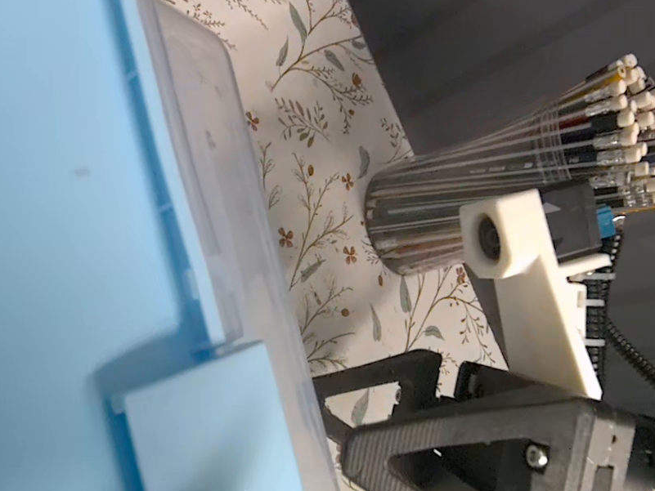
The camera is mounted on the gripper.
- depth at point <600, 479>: 19 cm
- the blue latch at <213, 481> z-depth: 11 cm
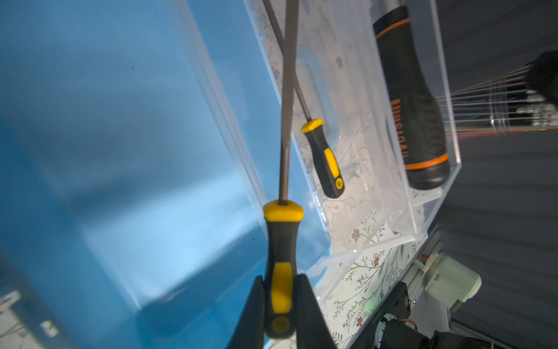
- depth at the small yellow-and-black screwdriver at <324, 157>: 15 cm
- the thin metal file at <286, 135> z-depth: 8 cm
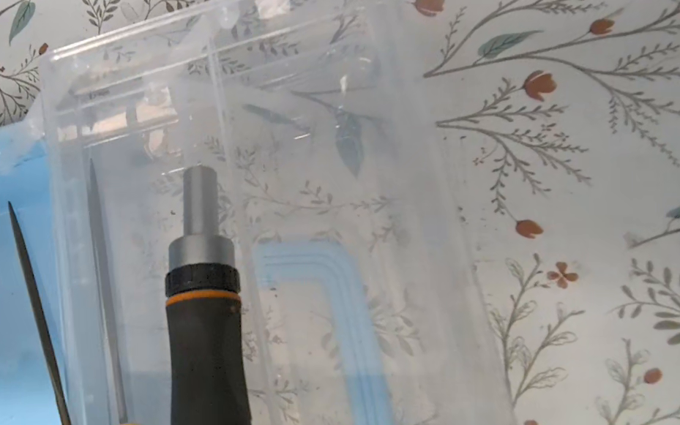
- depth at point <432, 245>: 29 cm
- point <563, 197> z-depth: 30 cm
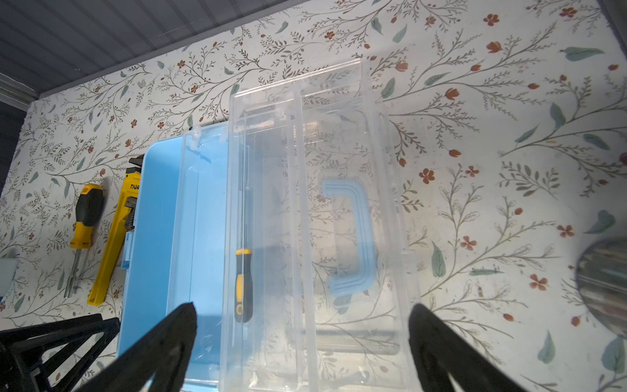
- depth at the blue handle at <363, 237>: 26 cm
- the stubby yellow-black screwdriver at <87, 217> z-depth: 39 cm
